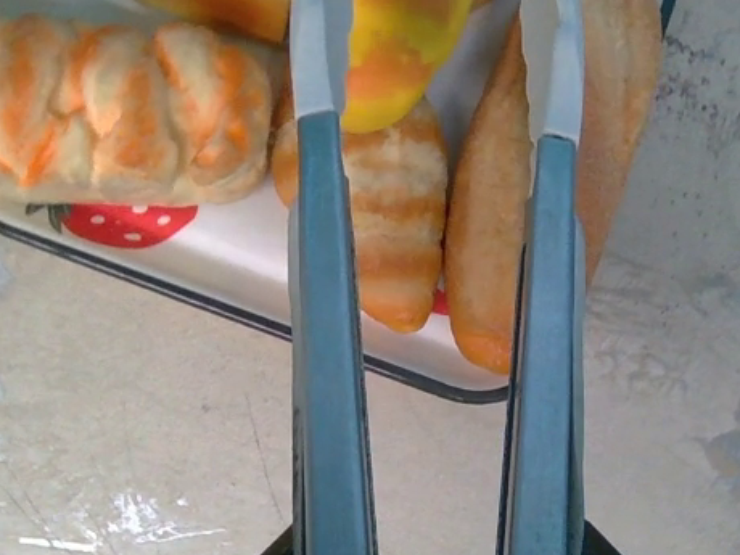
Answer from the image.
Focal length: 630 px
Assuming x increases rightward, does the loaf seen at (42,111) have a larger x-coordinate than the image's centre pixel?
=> No
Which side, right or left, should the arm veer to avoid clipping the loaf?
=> Right
